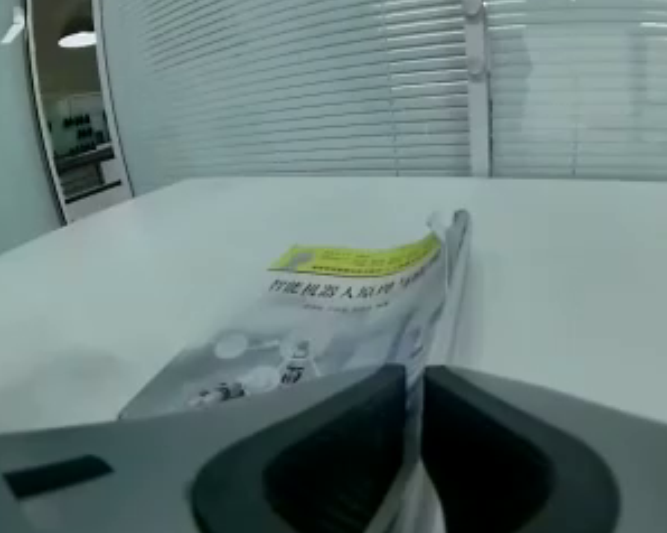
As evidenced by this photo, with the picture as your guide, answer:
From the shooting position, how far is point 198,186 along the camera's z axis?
794 mm

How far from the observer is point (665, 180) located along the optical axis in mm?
379

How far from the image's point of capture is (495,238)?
326mm

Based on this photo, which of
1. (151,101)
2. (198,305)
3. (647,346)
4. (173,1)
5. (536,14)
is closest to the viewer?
(647,346)

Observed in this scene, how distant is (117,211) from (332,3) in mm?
611

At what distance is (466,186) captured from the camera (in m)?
0.498

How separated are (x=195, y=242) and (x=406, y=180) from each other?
35.6 centimetres

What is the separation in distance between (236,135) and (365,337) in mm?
715

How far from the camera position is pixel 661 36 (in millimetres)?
281

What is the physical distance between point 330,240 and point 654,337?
324 millimetres

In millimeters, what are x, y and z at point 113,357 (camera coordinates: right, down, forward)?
(-175, 75, 260)

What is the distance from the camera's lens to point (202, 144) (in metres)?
0.846

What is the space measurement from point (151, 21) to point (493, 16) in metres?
0.888

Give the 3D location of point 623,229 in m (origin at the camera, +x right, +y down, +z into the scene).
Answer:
(0.311, -0.029, 0.282)

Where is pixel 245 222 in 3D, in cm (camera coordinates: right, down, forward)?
(-13.1, -6.2, 50.2)

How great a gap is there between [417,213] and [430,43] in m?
0.316

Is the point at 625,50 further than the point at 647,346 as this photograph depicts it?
Yes

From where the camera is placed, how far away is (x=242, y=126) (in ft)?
2.484

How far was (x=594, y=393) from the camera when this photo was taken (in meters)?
0.148

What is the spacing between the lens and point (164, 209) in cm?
64.6

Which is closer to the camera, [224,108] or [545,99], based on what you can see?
[545,99]

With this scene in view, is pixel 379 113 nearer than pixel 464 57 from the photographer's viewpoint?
No

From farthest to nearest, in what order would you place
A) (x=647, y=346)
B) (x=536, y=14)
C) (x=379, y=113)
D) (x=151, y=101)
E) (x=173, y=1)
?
(x=151, y=101) → (x=173, y=1) → (x=379, y=113) → (x=536, y=14) → (x=647, y=346)
